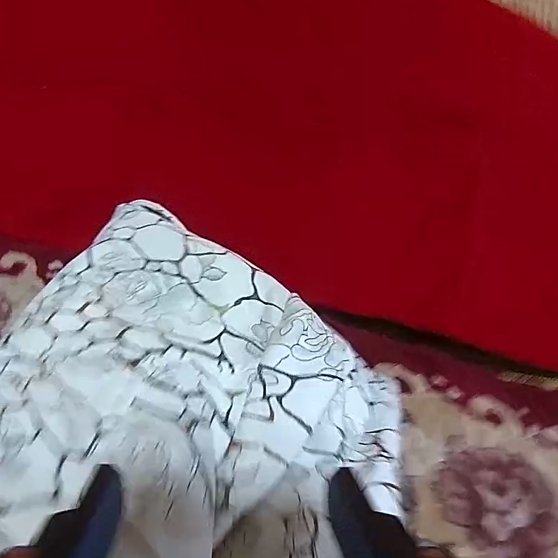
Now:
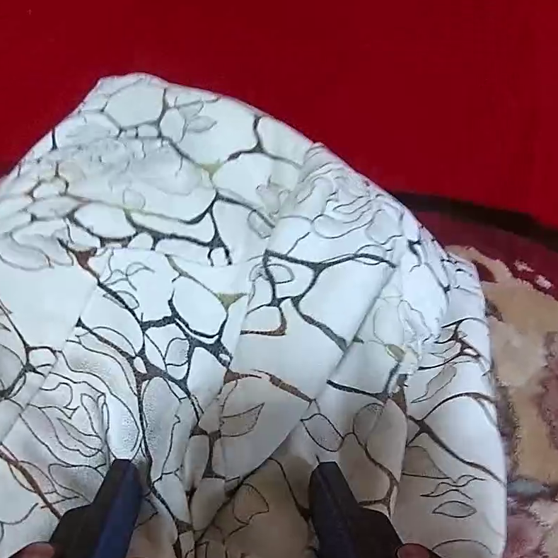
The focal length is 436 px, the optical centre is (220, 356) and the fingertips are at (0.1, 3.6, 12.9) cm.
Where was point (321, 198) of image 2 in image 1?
[297, 333]
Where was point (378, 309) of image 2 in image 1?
[332, 407]
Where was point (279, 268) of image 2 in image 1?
[269, 375]
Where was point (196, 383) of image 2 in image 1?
[212, 447]
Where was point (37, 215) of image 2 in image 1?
[96, 336]
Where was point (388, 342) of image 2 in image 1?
[338, 427]
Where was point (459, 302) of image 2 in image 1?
[380, 414]
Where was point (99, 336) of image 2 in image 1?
[147, 413]
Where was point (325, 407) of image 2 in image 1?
[299, 468]
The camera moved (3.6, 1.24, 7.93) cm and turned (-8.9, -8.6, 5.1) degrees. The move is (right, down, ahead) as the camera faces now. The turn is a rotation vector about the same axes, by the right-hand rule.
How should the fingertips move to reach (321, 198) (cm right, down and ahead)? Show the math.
Same point in image 1: (297, 333)
Lens distortion: too large to triangulate
Depth by eye ≈ 14.7 cm
Right of the camera ≈ 3.6 cm
Down from the camera ≈ -5.7 cm
Offset = (right, down, depth) − fingertips = (3.6, -5.7, 14.7) − (0.1, 3.6, 12.9) = (3.5, -9.3, 1.8) cm
Between the fingers? no
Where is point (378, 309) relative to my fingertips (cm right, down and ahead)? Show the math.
Same point in image 1: (332, 407)
Lens distortion: too large to triangulate
Depth by eye ≈ 14.4 cm
Right of the camera ≈ 5.5 cm
Down from the camera ≈ -1.7 cm
Offset = (right, down, depth) − fingertips = (5.5, -1.7, 14.4) − (0.1, 3.6, 12.9) = (5.4, -5.3, 1.5) cm
Between the fingers? no
